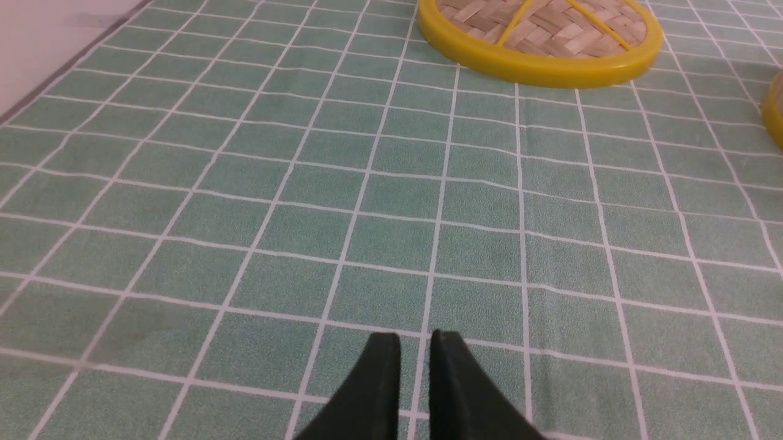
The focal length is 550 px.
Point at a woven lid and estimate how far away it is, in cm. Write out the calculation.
Location: (561, 28)
Edge pixels: (459, 29), (646, 29)
Span in the image = 646 - 459 = 187 px
Real span: about 17.2 cm
Depth = focal length * real span / span in the image = 550 * 17.2 / 187 = 50.6 cm
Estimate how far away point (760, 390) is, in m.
0.253
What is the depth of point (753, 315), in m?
0.286
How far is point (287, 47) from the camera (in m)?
0.472
